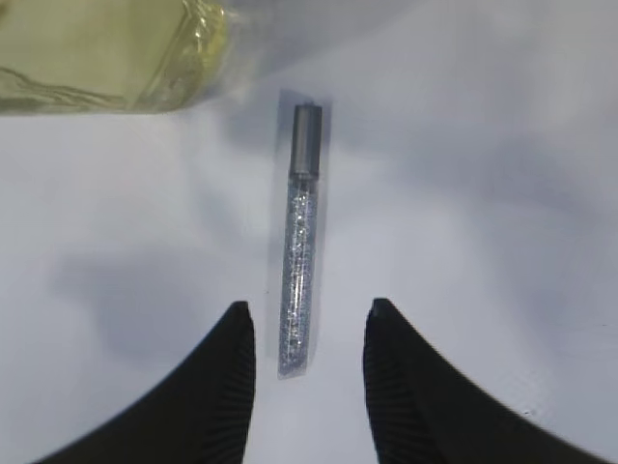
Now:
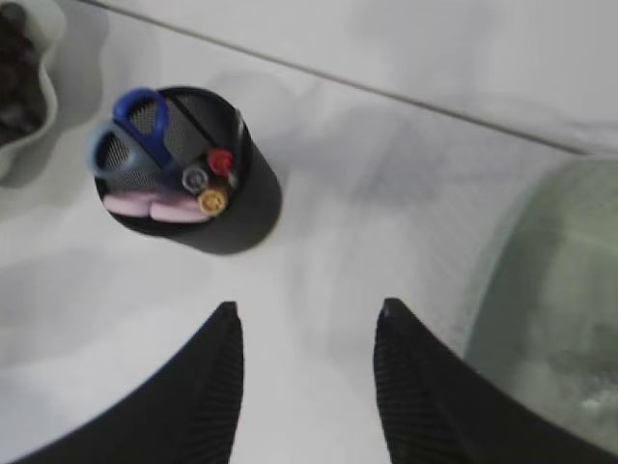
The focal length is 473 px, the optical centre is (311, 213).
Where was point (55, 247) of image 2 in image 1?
out of view
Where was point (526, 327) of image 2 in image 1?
out of view
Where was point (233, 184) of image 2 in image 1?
out of view
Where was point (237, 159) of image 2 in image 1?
out of view
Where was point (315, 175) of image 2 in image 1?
out of view
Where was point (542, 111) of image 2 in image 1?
out of view
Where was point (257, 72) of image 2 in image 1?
out of view
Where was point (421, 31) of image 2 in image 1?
out of view
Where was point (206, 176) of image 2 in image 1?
out of view
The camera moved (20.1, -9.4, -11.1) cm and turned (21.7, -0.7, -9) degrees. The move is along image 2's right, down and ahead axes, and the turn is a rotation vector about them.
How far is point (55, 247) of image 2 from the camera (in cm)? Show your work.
Match in image 1: out of view, so can't triangulate
Estimated depth ≈ 34.7 cm
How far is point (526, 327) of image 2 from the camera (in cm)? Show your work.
Match in image 1: out of view, so can't triangulate
Estimated depth ≈ 29.6 cm
